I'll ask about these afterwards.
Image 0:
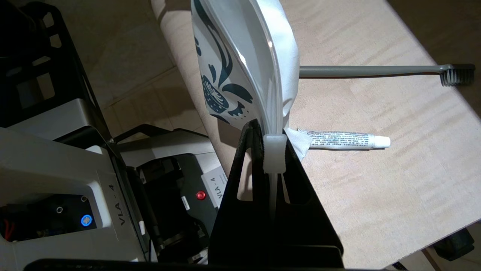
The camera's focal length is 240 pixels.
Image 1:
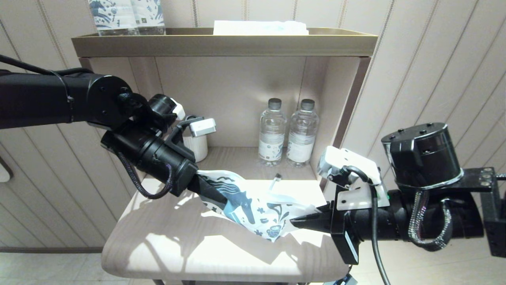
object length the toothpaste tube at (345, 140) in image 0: 6 centimeters
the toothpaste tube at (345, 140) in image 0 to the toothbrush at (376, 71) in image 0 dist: 7 centimeters
